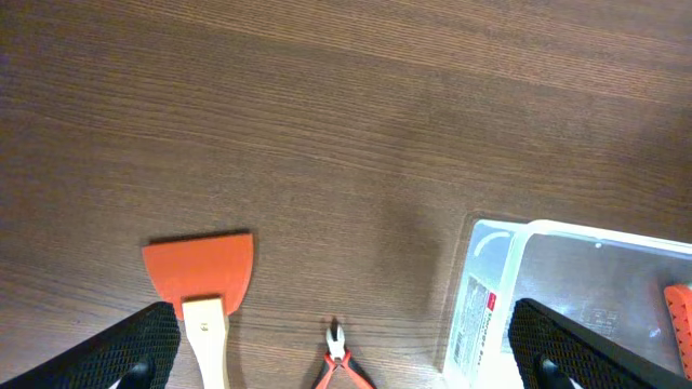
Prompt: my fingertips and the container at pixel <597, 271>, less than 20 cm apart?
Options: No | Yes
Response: No

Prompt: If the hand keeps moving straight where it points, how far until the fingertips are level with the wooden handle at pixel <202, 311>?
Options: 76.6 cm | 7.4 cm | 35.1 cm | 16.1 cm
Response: 16.1 cm

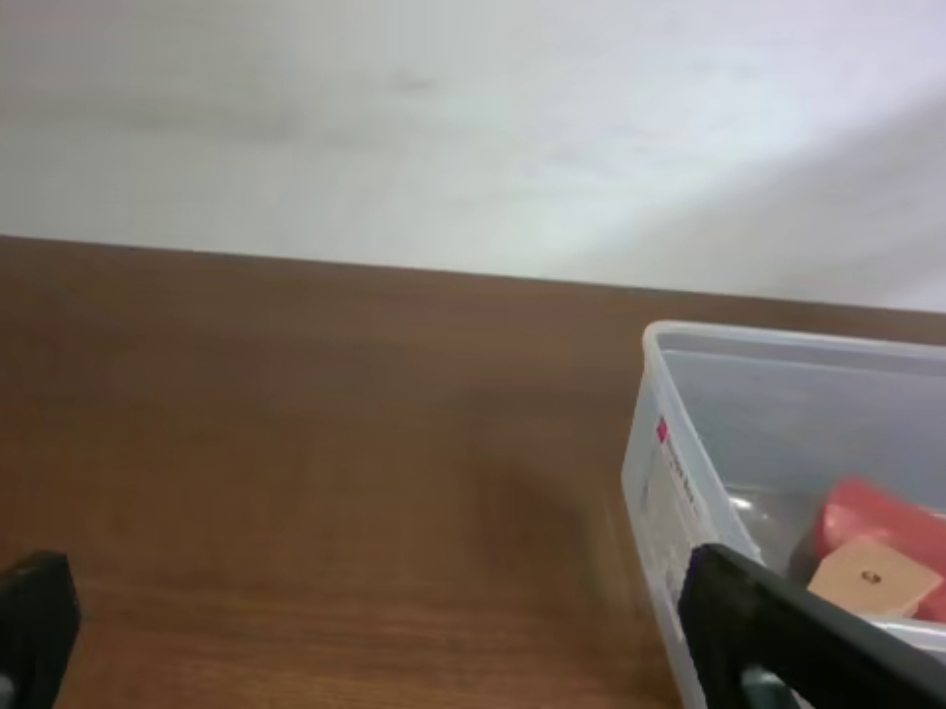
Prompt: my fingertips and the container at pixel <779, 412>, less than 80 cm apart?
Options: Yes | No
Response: Yes

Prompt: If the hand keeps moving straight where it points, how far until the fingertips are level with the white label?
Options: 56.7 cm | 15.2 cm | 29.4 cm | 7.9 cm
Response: 15.2 cm

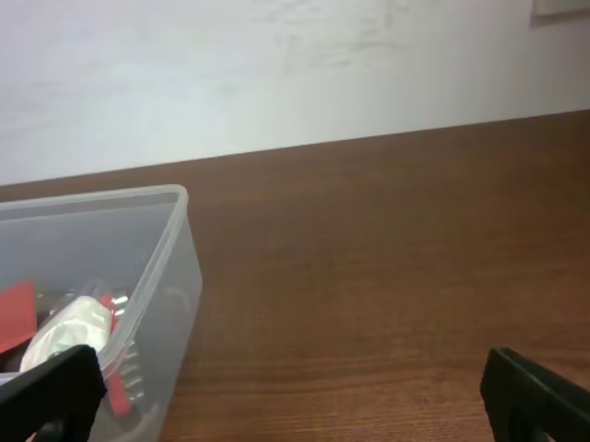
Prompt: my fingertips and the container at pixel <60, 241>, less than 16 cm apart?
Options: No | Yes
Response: No

